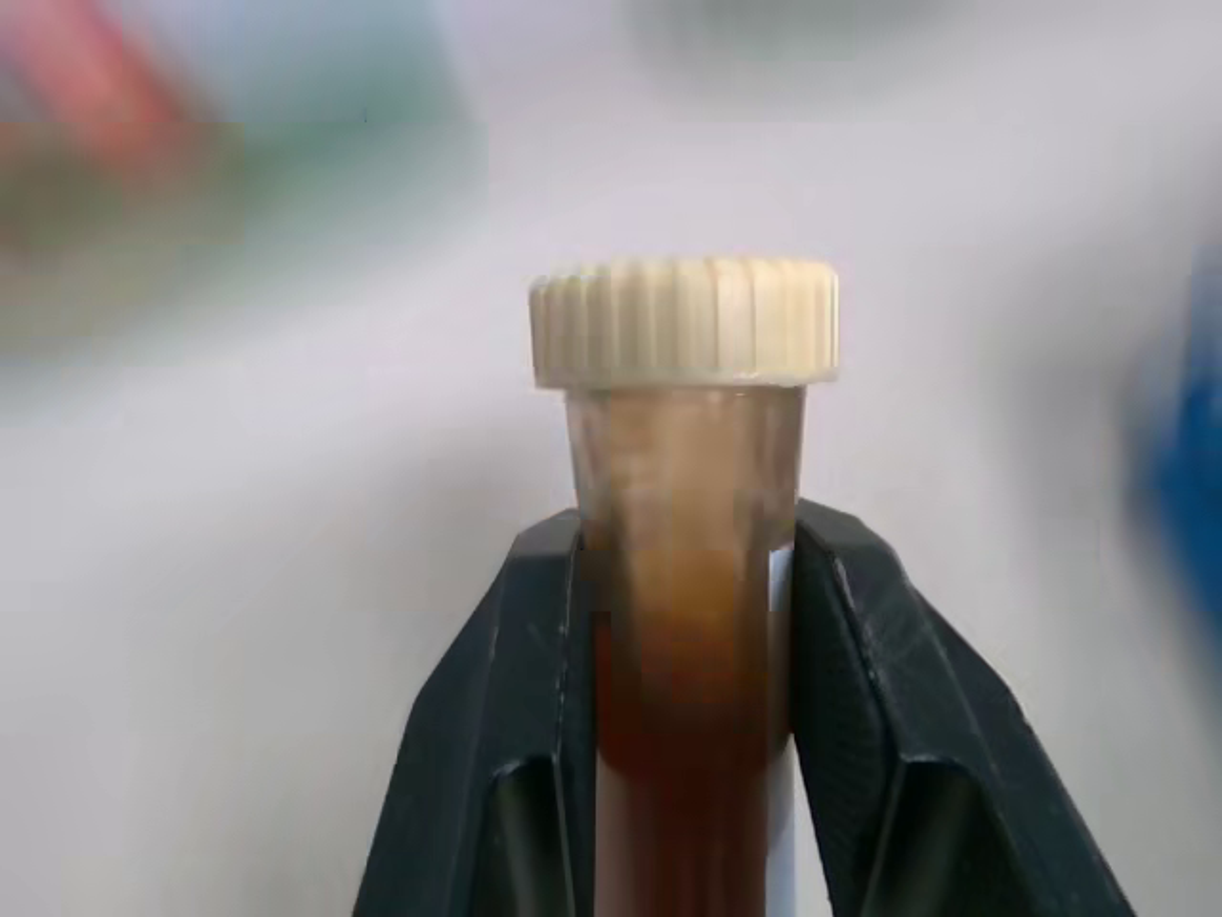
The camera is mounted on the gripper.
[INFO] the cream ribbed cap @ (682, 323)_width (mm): 12
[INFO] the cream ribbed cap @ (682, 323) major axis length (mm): 32
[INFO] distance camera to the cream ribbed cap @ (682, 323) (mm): 71
